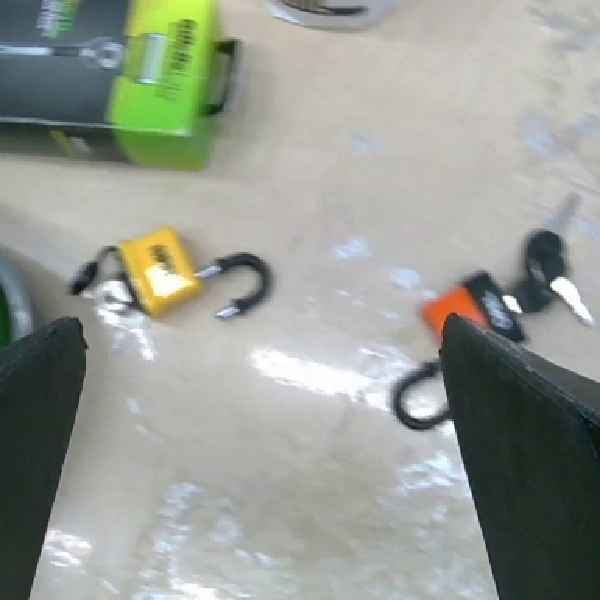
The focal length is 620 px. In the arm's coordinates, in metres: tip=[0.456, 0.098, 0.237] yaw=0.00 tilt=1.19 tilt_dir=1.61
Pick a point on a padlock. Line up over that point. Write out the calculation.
Padlock: at (155, 278)
Where the gripper would land: (301, 401)
Error right in the image ≈ -0.081 m
Error up in the image ≈ 0.067 m
Image right, in the arm's axes = (cos(yaw), sin(yaw)) = (cos(0.00), sin(0.00)) = (1.000, 0.000)
Image up, in the arm's axes = (-sin(yaw), cos(yaw)) = (0.000, 1.000)
Move = error right × image right + error up × image up = -0.081 × (1.000, 0.000) + 0.067 × (0.000, 1.000) = (-0.081, 0.067) m
New position = tip + move = (0.456, 0.098) + (-0.081, 0.067) = (0.375, 0.165) m
Distance to move = √((-0.081)² + 0.067²) = 0.105 m
Already lined up (within 0.02 m)? 0.105 ≥ 0.02, so no
